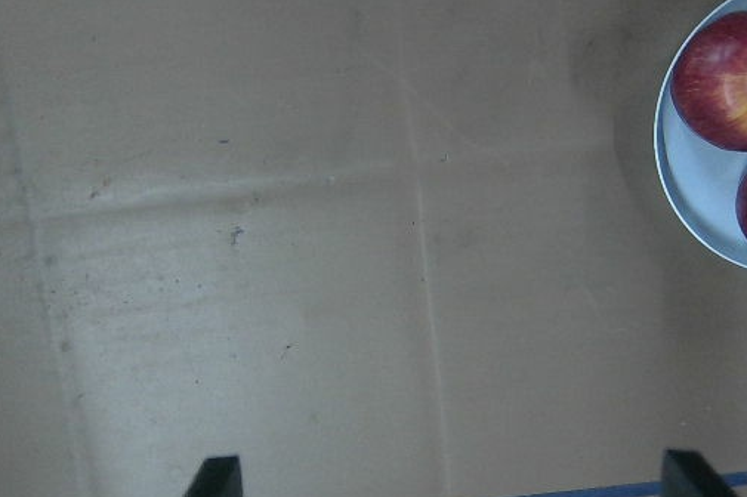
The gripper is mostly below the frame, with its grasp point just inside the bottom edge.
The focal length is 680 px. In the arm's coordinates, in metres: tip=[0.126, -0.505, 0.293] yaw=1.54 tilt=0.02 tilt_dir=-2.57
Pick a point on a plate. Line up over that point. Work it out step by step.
Plate: at (700, 173)
Where the gripper would land: (422, 277)
Error right in the picture ≈ 0.178 m
Error up in the picture ≈ 0.065 m
Picture right, in the arm's axes = (cos(yaw), sin(yaw)) = (cos(1.54), sin(1.54)) = (0.031, 1.000)
Picture up, in the arm's axes = (-sin(yaw), cos(yaw)) = (-1.000, 0.031)
Move = error right * picture right + error up * picture up = 0.178 * (0.031, 1.000) + 0.065 * (-1.000, 0.031) = (-0.059, 0.180) m
New position = tip + move = (0.126, -0.505) + (-0.059, 0.180) = (0.067, -0.325) m
Distance to move = sqrt((-0.059)^2 + 0.180^2) = 0.189 m
Lined up before the move (within 0.02 m)? 0.189 >= 0.02, so no
